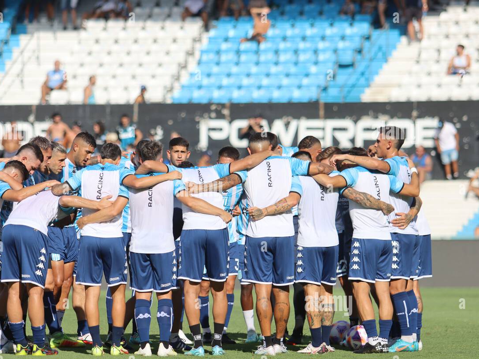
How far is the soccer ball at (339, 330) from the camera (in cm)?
1007.0
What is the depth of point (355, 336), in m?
9.555
